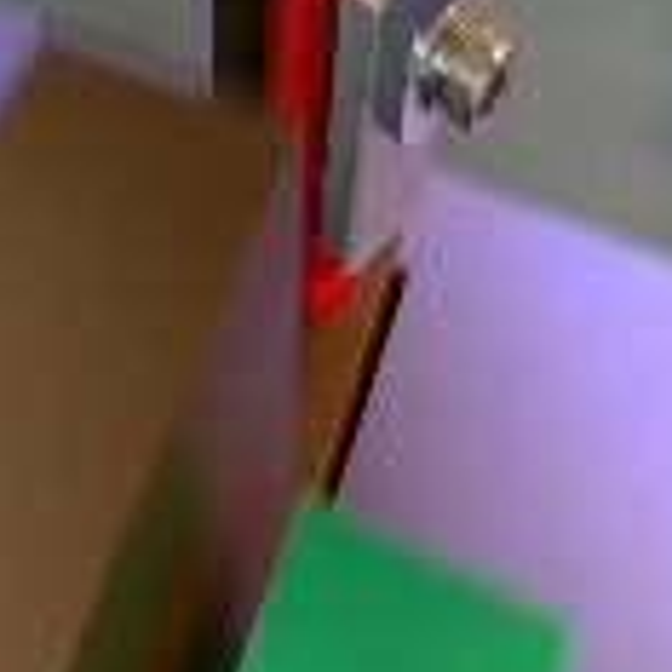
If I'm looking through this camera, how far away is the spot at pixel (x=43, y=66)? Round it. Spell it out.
Nine centimetres

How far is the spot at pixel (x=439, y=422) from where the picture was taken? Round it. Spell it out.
Seventeen centimetres

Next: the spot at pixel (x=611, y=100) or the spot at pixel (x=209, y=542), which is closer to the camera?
The spot at pixel (x=209, y=542)

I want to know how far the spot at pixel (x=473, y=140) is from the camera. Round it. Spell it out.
Twenty-nine centimetres

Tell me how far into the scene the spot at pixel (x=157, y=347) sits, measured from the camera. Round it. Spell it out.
Eight centimetres

